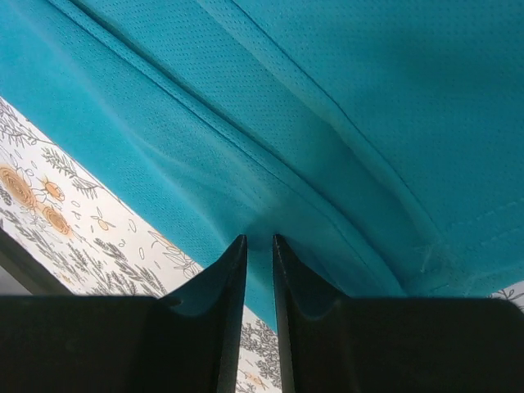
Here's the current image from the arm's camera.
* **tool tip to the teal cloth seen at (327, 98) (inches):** 3
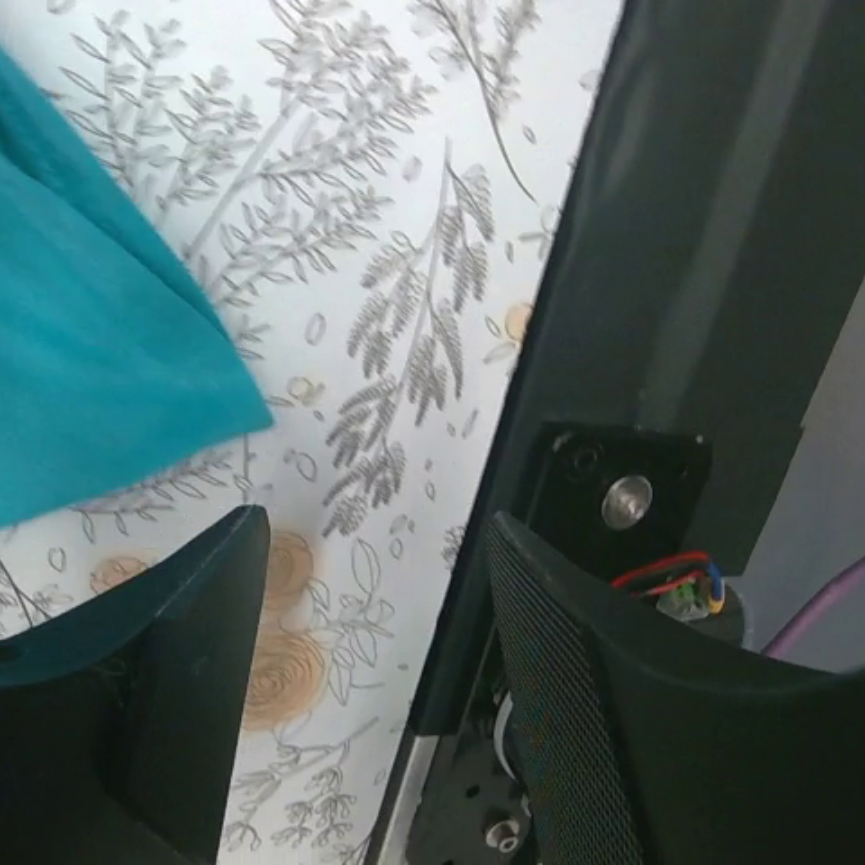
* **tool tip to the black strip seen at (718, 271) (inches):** 6
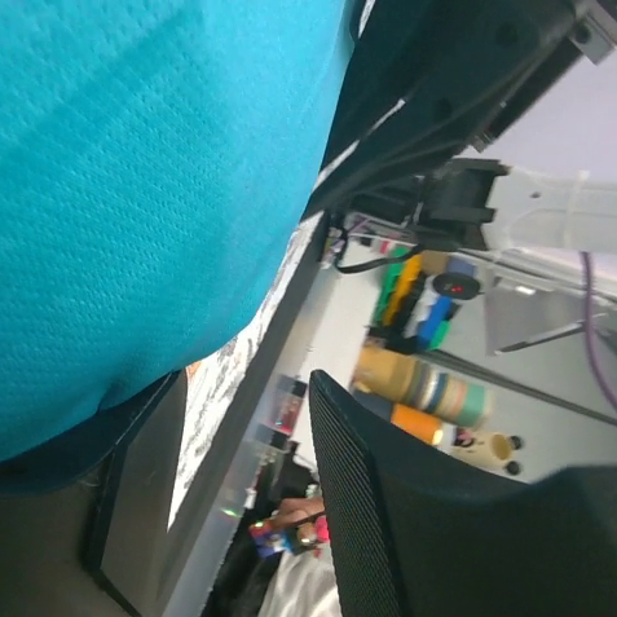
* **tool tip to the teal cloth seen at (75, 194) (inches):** 3
